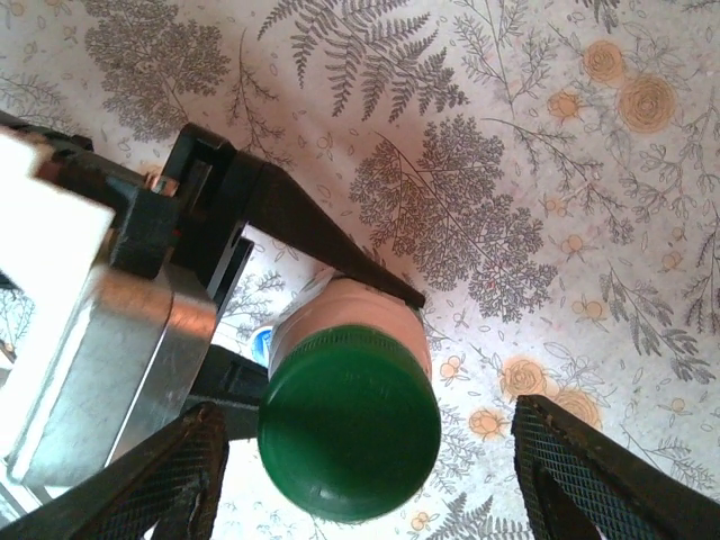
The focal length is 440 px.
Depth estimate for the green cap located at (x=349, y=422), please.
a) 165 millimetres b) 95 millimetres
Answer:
b
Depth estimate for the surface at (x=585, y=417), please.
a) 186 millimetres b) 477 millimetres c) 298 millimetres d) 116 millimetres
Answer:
c
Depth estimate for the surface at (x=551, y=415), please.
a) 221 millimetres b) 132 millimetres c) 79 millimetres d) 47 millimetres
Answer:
c
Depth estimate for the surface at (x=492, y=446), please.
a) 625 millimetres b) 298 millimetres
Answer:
b
